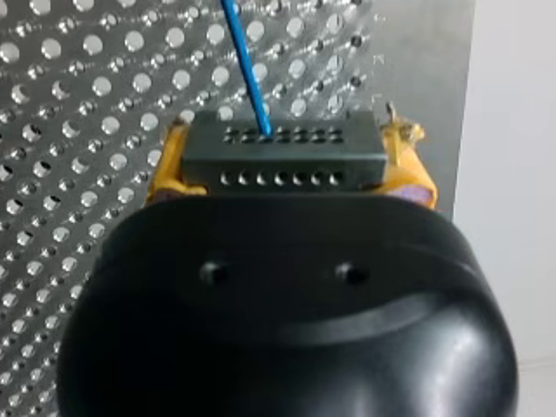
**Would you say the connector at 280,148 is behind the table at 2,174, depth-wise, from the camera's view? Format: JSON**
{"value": false}

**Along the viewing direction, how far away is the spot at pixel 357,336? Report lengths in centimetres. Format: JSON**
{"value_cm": 7.0}

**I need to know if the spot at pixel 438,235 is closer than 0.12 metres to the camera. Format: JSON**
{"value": true}

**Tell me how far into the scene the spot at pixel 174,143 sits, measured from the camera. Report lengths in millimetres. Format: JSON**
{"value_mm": 133}

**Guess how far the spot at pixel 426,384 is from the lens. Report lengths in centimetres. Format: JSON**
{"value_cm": 7.1}

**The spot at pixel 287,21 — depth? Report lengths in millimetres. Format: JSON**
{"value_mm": 264}

